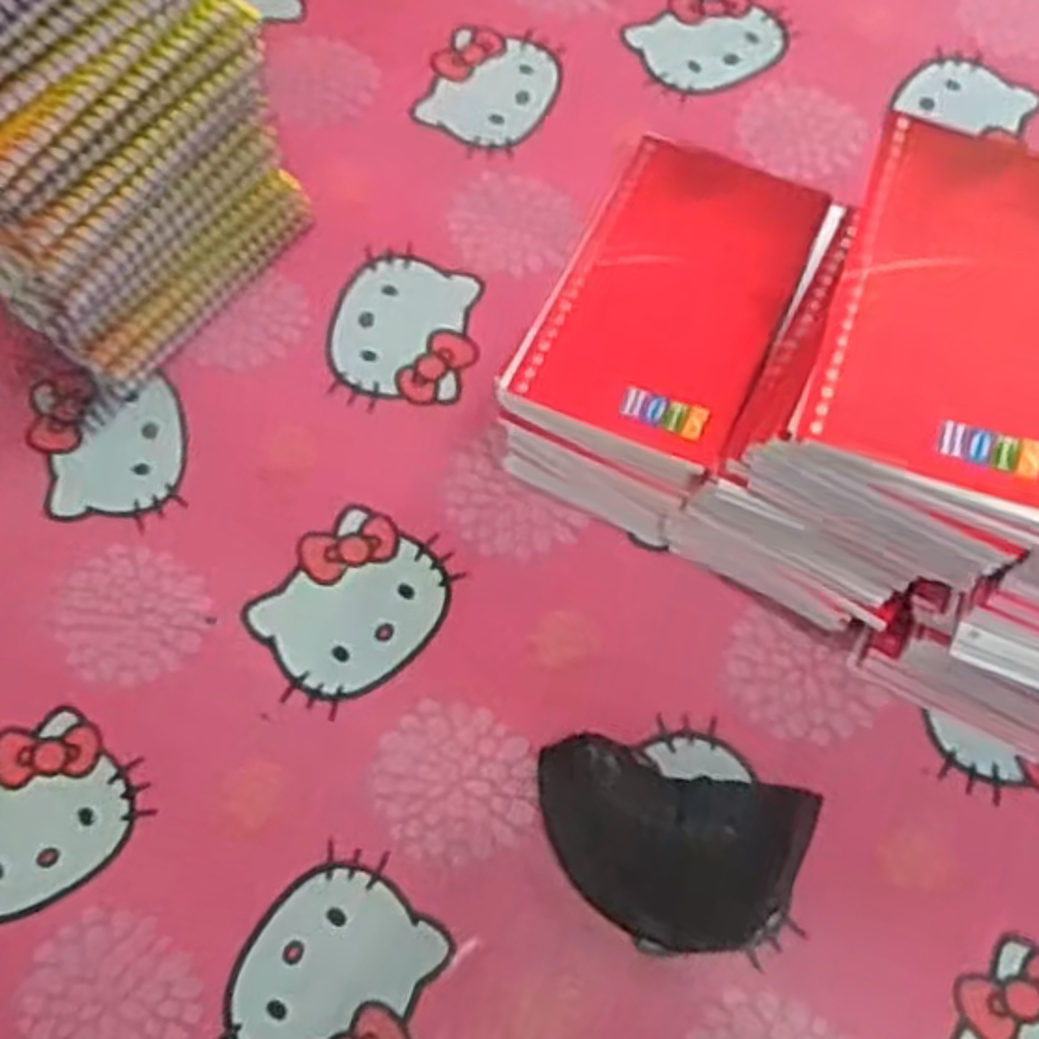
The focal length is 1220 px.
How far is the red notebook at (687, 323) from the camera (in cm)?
46.4
